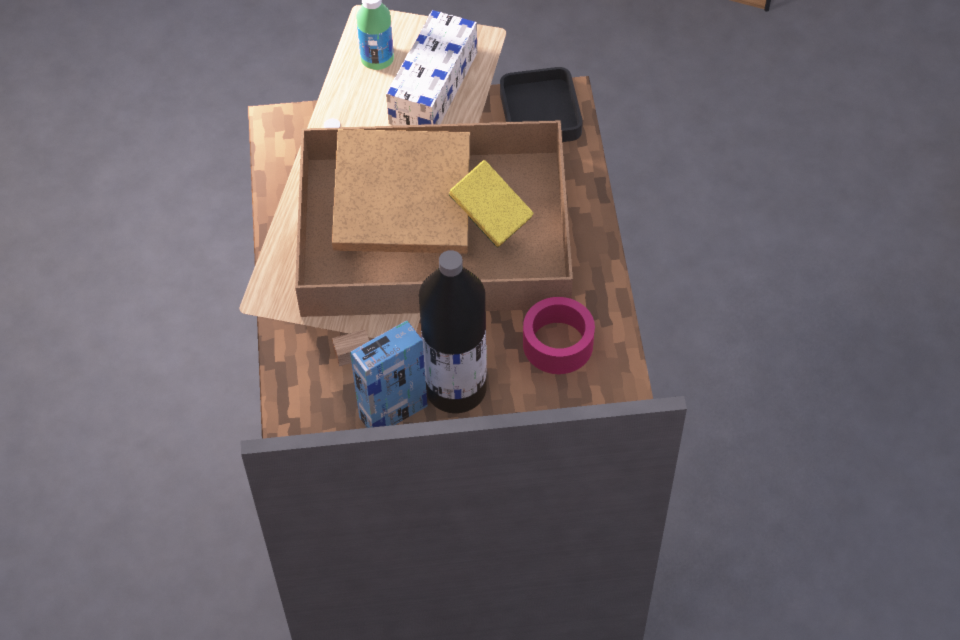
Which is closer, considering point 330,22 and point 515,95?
point 515,95

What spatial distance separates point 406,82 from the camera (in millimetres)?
2537

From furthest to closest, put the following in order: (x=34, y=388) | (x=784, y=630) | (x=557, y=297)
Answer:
(x=34, y=388) → (x=784, y=630) → (x=557, y=297)

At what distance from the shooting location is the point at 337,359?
2330 millimetres

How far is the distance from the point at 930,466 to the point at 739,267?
559mm

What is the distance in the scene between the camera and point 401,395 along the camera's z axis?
2224mm

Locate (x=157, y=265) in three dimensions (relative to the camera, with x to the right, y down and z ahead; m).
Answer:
(-0.660, -0.112, 3.295)

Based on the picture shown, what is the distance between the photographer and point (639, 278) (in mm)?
3265

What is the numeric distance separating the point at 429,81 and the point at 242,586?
99.1cm

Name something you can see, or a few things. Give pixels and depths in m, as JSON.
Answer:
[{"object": "sponge", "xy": [491, 203], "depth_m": 2.364}, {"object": "tray", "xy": [542, 99], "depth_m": 2.607}]

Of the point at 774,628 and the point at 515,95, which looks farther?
the point at 774,628

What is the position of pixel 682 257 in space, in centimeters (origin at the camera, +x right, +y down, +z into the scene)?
(41.4, -12.8, 329.3)

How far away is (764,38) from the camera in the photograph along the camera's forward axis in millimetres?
3629

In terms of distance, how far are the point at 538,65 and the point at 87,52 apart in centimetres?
101.6

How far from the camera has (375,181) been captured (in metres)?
2.40

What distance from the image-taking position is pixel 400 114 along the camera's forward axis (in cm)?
255.3

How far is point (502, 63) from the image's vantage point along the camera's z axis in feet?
11.79

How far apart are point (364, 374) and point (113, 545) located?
1.02 meters
